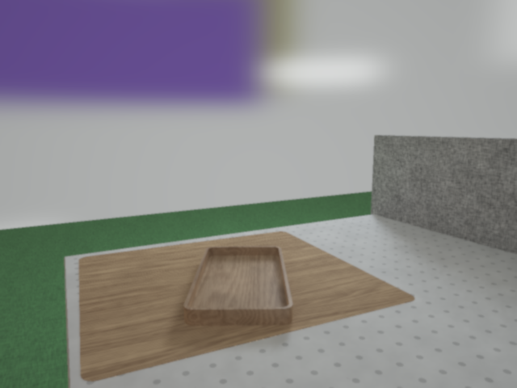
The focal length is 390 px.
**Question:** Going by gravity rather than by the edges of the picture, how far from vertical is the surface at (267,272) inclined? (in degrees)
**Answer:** 90

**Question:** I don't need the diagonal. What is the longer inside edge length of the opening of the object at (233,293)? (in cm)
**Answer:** 26

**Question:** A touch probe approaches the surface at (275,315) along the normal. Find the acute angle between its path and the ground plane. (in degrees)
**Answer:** 0

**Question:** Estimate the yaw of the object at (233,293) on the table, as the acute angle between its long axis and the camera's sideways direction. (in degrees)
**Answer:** 89

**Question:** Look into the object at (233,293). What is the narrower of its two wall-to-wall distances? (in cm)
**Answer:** 14

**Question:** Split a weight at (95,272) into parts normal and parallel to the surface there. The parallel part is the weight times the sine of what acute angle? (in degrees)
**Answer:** 0

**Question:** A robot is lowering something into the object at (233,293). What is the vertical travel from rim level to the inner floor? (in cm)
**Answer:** 2

